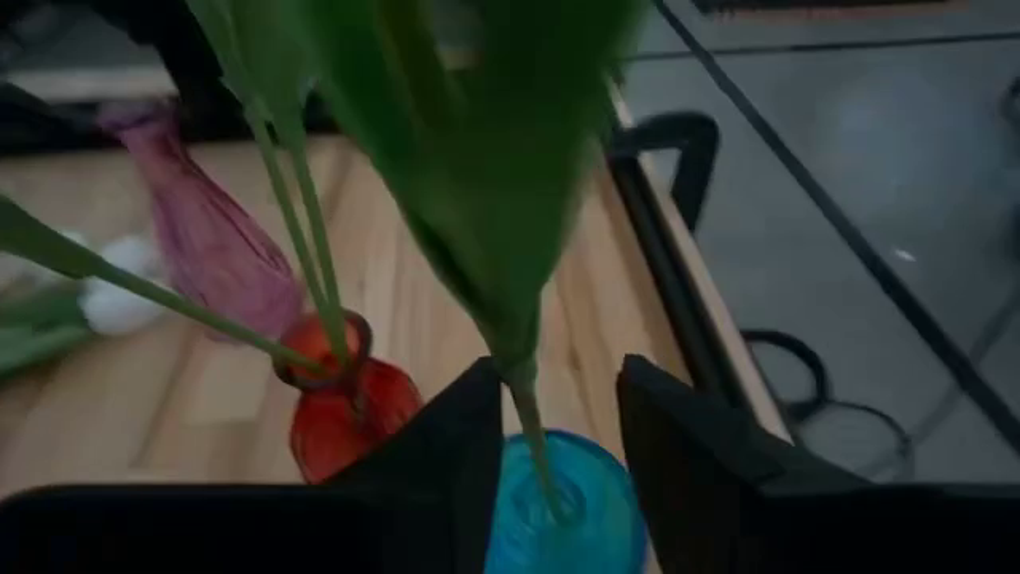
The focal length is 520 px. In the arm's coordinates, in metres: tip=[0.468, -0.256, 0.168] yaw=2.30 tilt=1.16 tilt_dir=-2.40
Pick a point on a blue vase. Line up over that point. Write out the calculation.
Blue vase: at (572, 507)
Where the gripper would land: (565, 376)
Gap right in the image ≈ 0.006 m
Gap up in the image ≈ 0.005 m, after correcting for the viewing angle (in raw pixels, the point is below the landing spot)
Image right, in the arm's axes = (cos(yaw), sin(yaw)) = (cos(2.30), sin(2.30)) = (-0.666, 0.746)
Image up, in the arm's axes = (-sin(yaw), cos(yaw)) = (-0.746, -0.666)
Move = gap right × image right + gap up × image up = 0.006 × (-0.666, 0.746) + 0.005 × (-0.746, -0.666) = (-0.008, 0.001) m
Goal = tip + move = (0.468, -0.256) + (-0.008, 0.001) = (0.460, -0.255) m
Distance to move = √((-0.008)² + 0.001²) = 0.008 m
Already lined up (within 0.02 m)? 0.008 < 0.02, so yes
